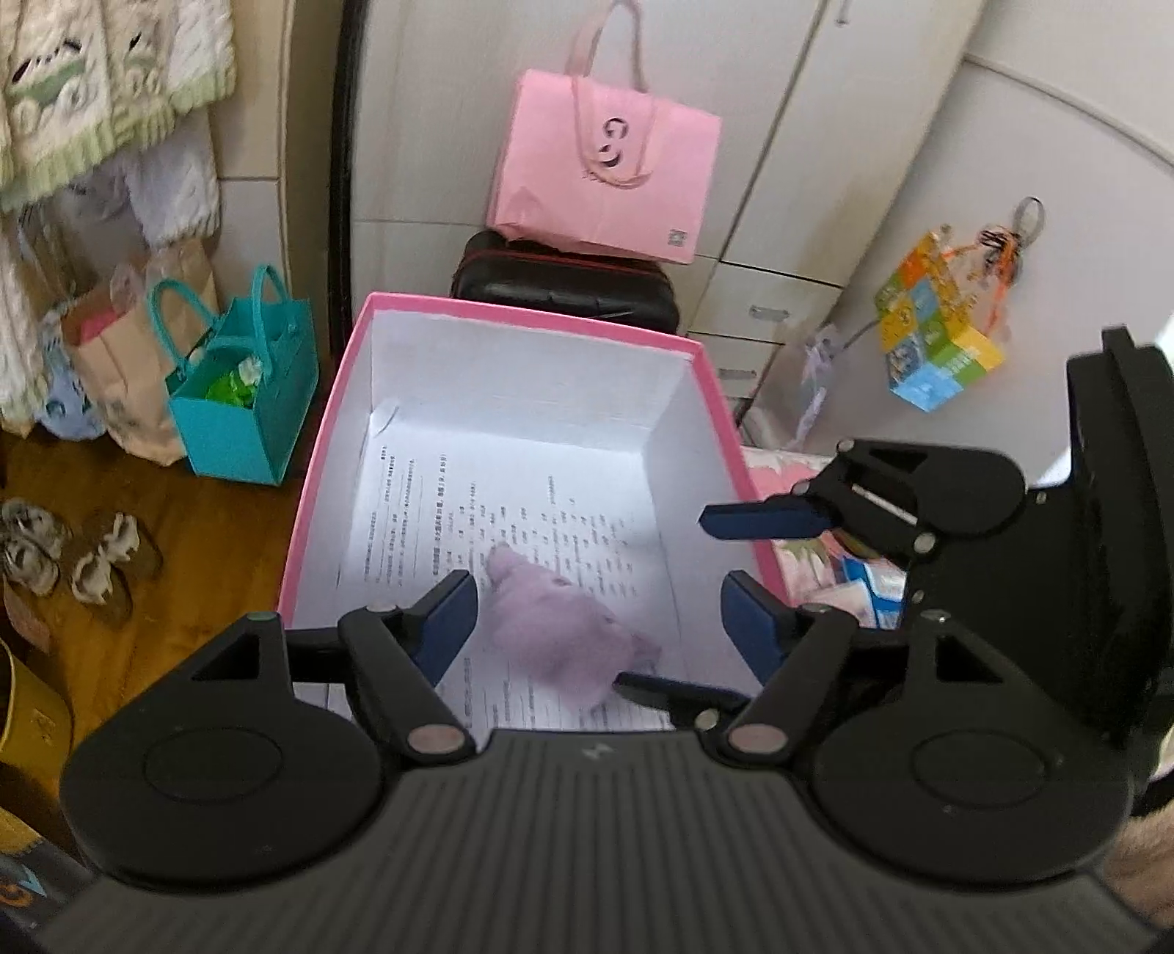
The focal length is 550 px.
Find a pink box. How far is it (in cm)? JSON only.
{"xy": [514, 312], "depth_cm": 29.9}
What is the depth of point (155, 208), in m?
0.660
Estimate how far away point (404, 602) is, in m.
0.275
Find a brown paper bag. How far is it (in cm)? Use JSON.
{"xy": [125, 368], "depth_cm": 63.4}
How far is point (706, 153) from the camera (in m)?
0.735
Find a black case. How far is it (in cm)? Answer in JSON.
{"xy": [566, 283], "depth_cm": 78.8}
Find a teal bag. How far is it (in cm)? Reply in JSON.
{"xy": [243, 397], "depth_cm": 74.2}
